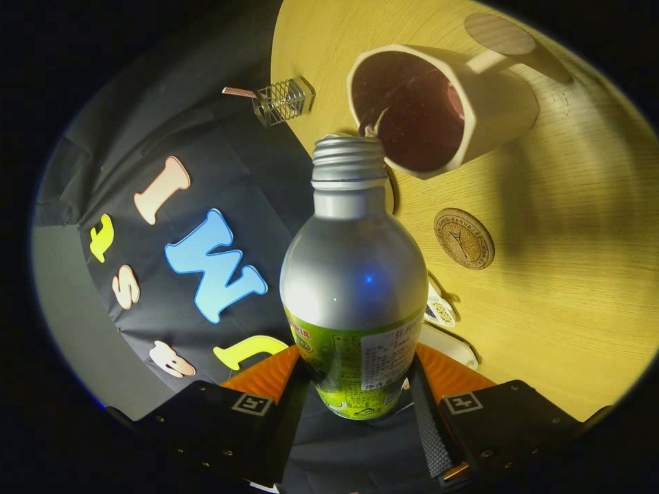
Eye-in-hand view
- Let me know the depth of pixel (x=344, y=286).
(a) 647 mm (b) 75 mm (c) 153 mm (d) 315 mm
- b
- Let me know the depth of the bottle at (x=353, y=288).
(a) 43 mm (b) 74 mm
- b
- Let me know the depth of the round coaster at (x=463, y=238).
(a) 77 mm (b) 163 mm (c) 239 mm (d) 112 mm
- c
